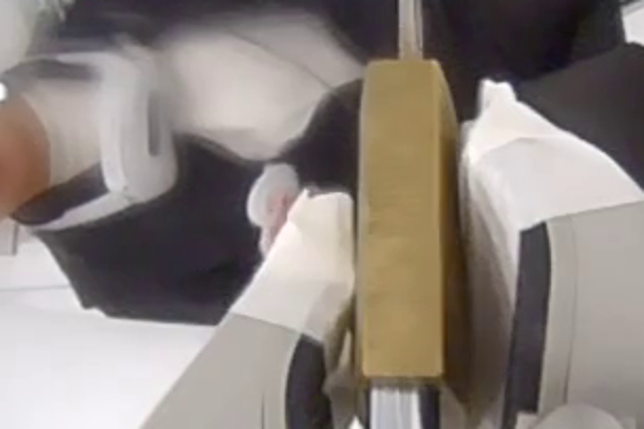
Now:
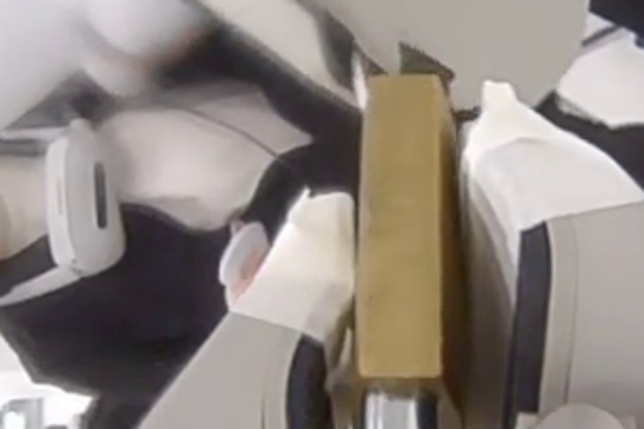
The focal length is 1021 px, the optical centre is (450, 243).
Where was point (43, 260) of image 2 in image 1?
[96, 186]
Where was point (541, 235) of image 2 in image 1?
moved
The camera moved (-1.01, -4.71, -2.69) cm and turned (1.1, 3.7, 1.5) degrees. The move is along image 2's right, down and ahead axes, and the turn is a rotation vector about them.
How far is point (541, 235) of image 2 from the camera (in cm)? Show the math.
In image 1: it moved, so can't triangulate
Estimated depth ≈ 10.8 cm
